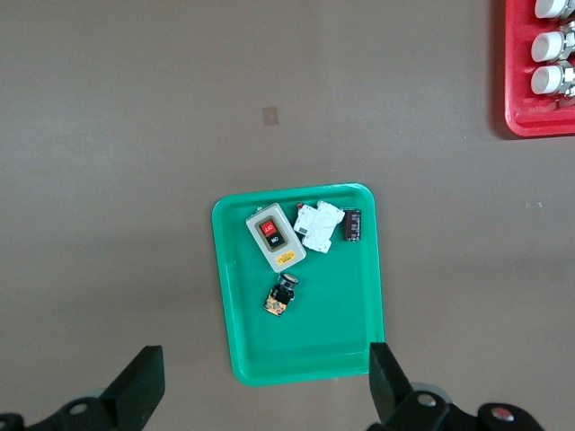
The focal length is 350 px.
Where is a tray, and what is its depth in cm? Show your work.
Location: (326, 329)
Opposite edges: (291, 188), (311, 379)
Apparent size = sqrt((311 - 291)^2 + (379 - 188)^2) = 192 px
Physical size: about 33.3 cm
Depth = focal length * physical size / apparent size = 350 * 33.3 / 192 = 60.7 cm
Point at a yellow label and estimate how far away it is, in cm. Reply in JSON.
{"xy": [282, 259], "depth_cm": 54.6}
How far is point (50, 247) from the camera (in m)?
0.584
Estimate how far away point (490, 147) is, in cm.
58.1
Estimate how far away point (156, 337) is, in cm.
61.0
